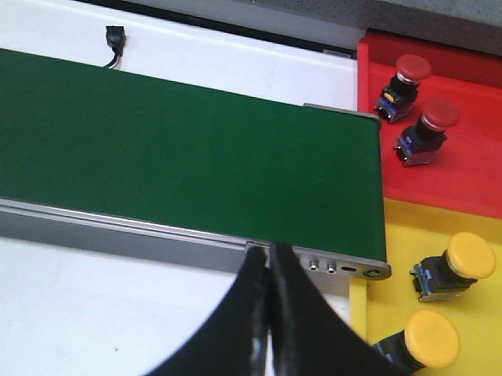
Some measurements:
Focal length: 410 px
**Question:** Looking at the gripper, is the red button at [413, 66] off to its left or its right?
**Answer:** To line up with the red button at [413, 66], the gripper must shift right.

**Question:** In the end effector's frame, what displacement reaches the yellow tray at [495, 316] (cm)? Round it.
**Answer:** From the current fingertip position, the yellow tray at [495, 316] is reached by moving 20 centimeters to the right, 19 centimeters down and 21 centimeters forward.

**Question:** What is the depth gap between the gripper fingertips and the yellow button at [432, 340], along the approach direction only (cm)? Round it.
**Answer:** Along the tool axis, the yellow button at [432, 340] sits beyond the tool tip by 12 centimeters.

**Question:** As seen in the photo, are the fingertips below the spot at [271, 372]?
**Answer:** No.

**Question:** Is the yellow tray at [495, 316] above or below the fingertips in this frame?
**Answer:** In the frame, the yellow tray at [495, 316] is below the fingertips.

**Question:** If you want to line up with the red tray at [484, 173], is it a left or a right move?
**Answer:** With the gripper as reference, the red tray at [484, 173] sits to the right.

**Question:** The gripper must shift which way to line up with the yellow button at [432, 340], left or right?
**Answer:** Relative to my fingers, the yellow button at [432, 340] is on my right.

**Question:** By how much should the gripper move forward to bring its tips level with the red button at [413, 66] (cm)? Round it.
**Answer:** Along the gripper's pointing direction, the red button at [413, 66] lies ahead of the fingertips by 36 centimeters.

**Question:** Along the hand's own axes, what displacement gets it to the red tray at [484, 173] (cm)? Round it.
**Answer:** In the end effector's own frame, reaching the red tray at [484, 173] takes a move of 24 centimeters to the right, 10 centimeters down and 34 centimeters forward.

